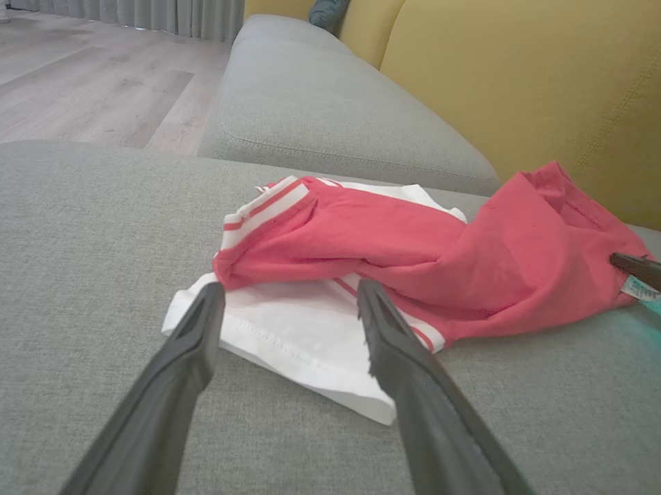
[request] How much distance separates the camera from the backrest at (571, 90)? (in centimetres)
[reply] It's 61.3 centimetres away.
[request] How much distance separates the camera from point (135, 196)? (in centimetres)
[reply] It's 25.9 centimetres away.
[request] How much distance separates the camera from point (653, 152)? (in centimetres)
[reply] It's 58.3 centimetres away.
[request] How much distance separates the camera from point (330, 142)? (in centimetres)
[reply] It's 56.8 centimetres away.
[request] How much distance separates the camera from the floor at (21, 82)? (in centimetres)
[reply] It's 133.2 centimetres away.
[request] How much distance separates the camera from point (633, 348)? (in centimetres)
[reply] It's 25.1 centimetres away.
